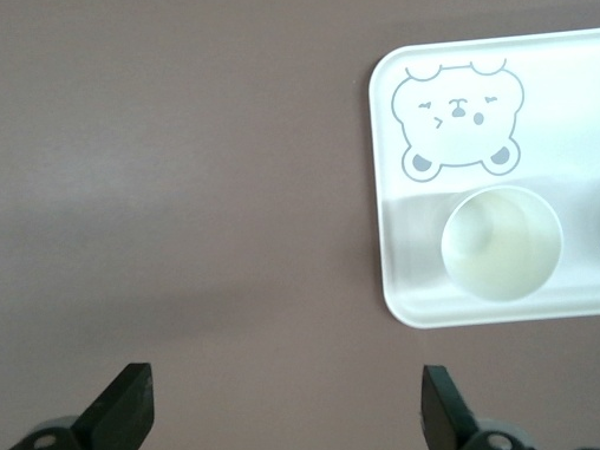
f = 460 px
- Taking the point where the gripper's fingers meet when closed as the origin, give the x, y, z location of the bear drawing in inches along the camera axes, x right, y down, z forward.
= 4.8, -5.7, 7.6
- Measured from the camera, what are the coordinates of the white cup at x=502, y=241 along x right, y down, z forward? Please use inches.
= 6.0, 0.8, 14.6
